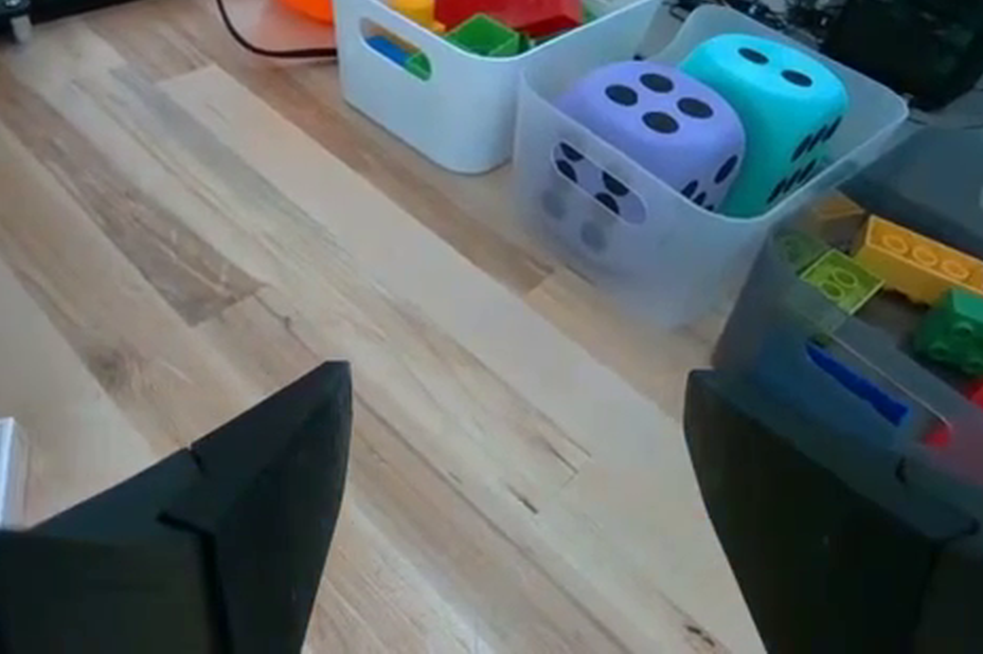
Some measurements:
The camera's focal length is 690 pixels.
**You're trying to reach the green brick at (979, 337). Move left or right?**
Right

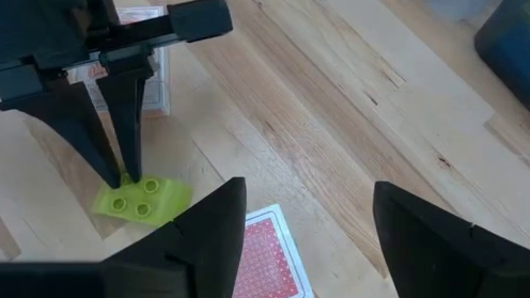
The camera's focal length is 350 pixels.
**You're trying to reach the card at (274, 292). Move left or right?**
Left

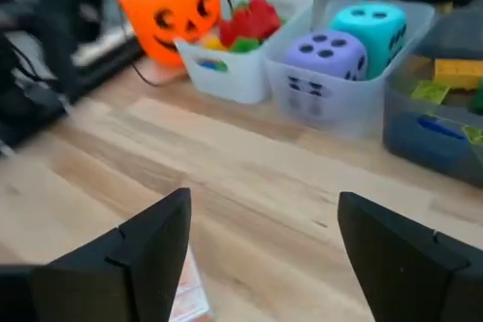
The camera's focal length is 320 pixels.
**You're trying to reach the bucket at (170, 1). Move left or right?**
Left

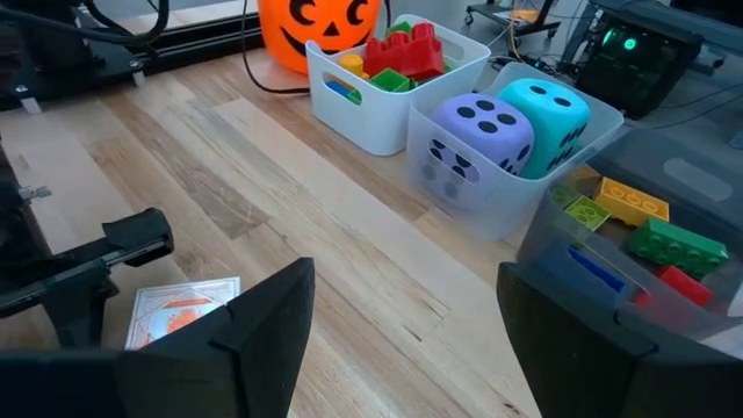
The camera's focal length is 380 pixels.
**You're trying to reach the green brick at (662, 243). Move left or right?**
Right

